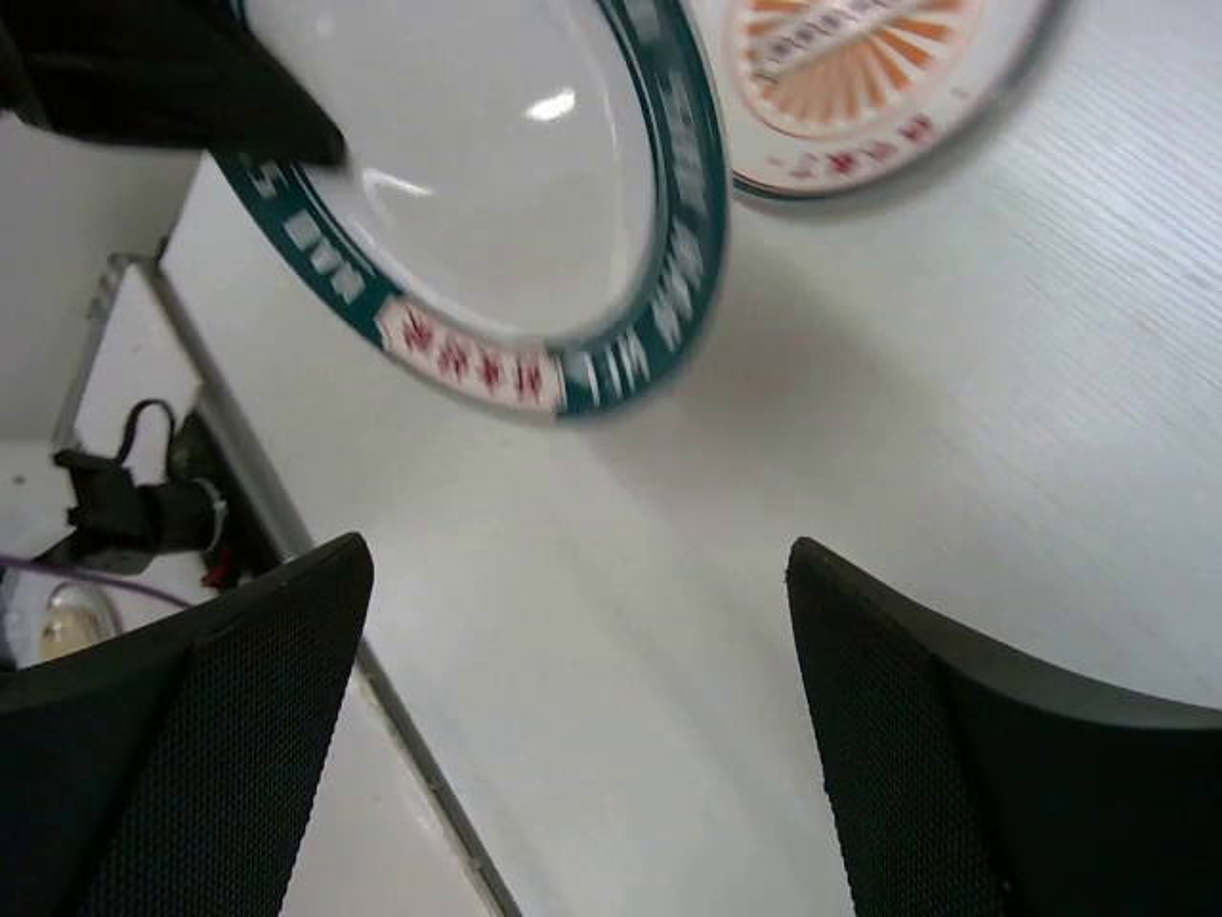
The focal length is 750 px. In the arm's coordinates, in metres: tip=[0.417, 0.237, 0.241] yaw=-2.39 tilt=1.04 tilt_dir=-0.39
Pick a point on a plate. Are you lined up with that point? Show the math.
Plate: at (520, 230)
Spot straight below the gripper: (889, 512)
Error right in the picture ≈ -0.053 m
Error up in the picture ≈ 0.085 m
Picture right, in the arm's axes = (cos(yaw), sin(yaw)) = (cos(-2.39), sin(-2.39)) = (-0.731, -0.683)
Picture up, in the arm's axes = (-sin(yaw), cos(yaw)) = (0.683, -0.731)
Move = error right × picture right + error up × picture up = -0.053 × (-0.731, -0.683) + 0.085 × (0.683, -0.731) = (0.097, -0.026) m
Goal = tip + move = (0.417, 0.237) + (0.097, -0.026) = (0.514, 0.211) m
Length of the move = √(0.097² + (-0.026)²) = 0.100 m
Lined up (within 0.02 m)? 0.100 ≥ 0.02, so no
